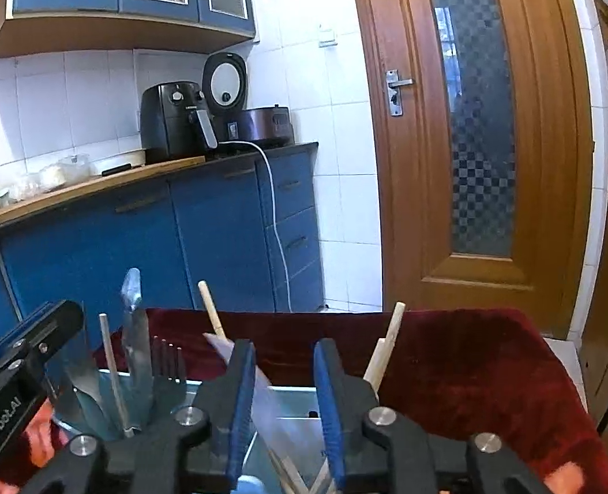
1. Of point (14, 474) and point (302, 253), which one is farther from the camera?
Point (302, 253).
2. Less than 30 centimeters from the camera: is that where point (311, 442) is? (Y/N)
Y.
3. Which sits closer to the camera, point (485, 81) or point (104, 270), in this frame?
Point (104, 270).
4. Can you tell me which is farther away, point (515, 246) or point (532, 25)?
Point (515, 246).
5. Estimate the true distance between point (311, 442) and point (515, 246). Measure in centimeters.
129.1 centimeters.
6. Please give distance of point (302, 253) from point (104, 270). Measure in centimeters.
88.6 centimeters.
